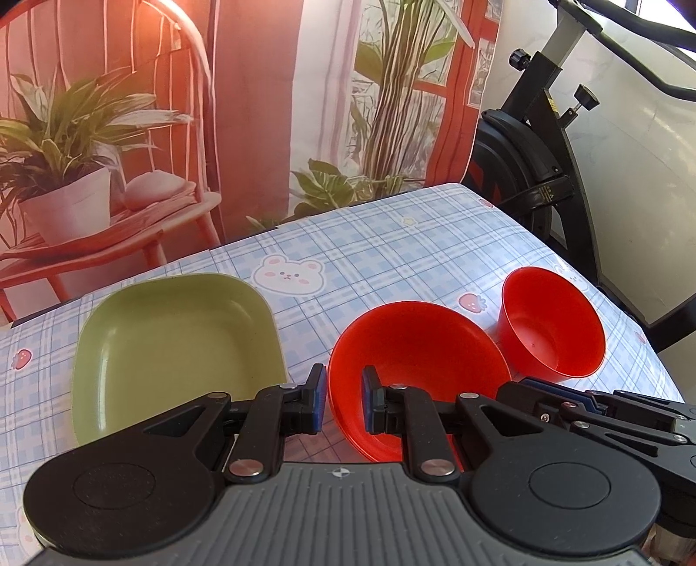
is the spot at (289, 105) closer than 9 in to the camera -> no
What's the camera depth reading for the spot at (179, 143)? -> 13.7 in
Looking at this photo, is the spot at (171, 321) farther from the camera than the spot at (363, 27)? -> no
Does the spot at (230, 83) fall at a range of less than 8 in from the camera? -> no
If you stretched a string from the spot at (171, 321) straight to the spot at (179, 143), how long would it be? -> 10.3 in
